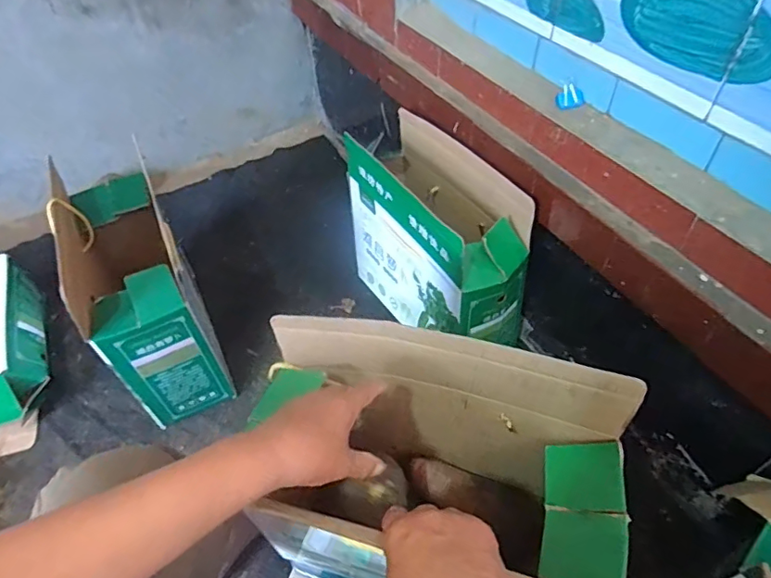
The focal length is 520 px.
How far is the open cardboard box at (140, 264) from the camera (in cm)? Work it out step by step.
Endpoints: (49, 157), (166, 428)
Physical size ≈ 50.9 cm
Apparent size = √((166 − 49)² + (428 − 157)²) = 295 px
Distance from the camera = focal length × physical size / apparent size = 520 × 50.9 / 295 = 89.7 cm
